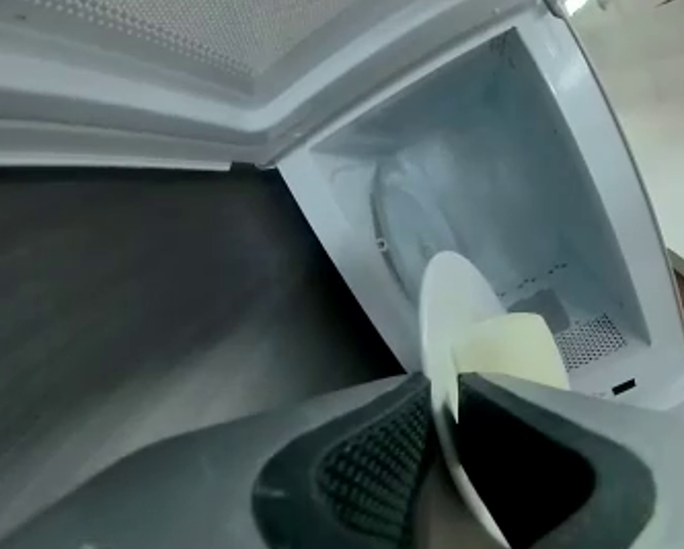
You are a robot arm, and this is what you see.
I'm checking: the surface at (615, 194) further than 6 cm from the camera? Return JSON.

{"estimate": true}

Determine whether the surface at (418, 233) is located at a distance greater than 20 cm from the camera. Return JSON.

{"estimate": true}

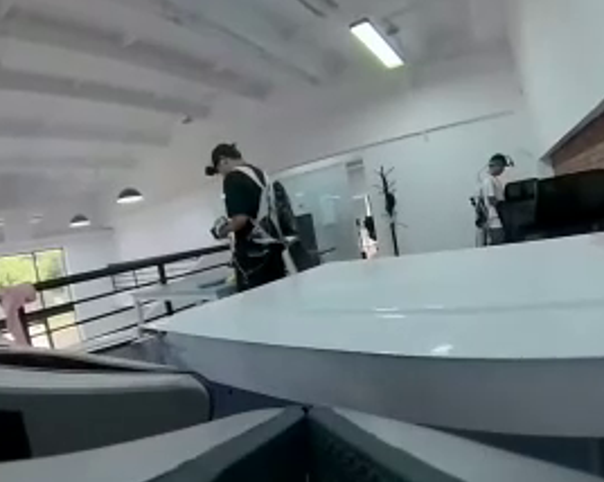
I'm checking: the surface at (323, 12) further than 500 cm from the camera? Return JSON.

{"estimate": false}

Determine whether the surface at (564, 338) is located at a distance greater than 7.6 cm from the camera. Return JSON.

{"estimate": true}

